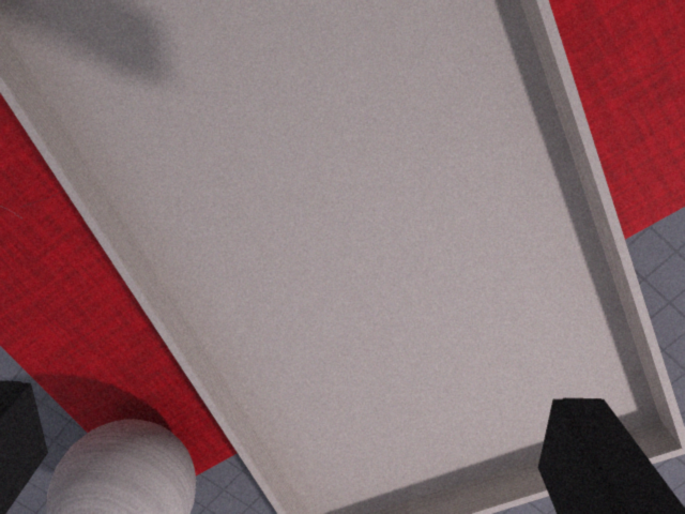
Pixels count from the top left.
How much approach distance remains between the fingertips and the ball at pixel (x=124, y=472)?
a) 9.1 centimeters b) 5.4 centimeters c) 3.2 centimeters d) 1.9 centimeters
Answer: a) 9.1 centimeters
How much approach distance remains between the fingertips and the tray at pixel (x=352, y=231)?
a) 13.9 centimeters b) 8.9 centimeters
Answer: a) 13.9 centimeters
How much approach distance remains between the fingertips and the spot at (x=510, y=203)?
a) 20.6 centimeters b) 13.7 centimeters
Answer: b) 13.7 centimeters
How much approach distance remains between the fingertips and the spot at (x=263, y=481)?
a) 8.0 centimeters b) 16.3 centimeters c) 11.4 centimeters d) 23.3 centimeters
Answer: c) 11.4 centimeters
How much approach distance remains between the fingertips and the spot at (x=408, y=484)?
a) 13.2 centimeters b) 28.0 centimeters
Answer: a) 13.2 centimeters
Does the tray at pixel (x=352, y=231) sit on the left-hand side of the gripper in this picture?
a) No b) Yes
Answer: a) No
